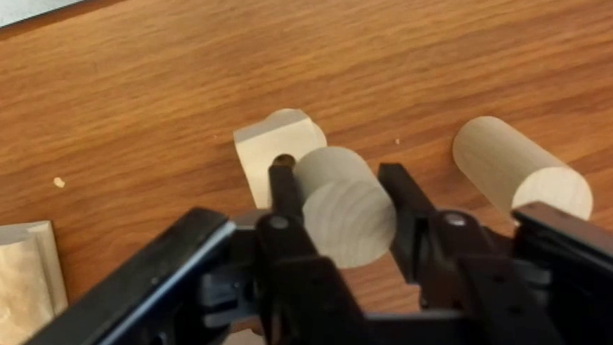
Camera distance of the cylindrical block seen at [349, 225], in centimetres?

15.6 cm

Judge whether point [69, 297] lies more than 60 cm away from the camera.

nope

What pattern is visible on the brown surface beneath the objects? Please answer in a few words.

Streaked wood grain

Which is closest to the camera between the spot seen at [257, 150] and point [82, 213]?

the spot seen at [257, 150]

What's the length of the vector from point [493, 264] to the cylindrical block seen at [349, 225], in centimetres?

5.5 cm

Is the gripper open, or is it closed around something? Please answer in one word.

Closed

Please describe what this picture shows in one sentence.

A black robotic gripper holds a pale wooden cylinder above a brown wood-grain surface, on which another cylinder and other pale wooden pieces rest.

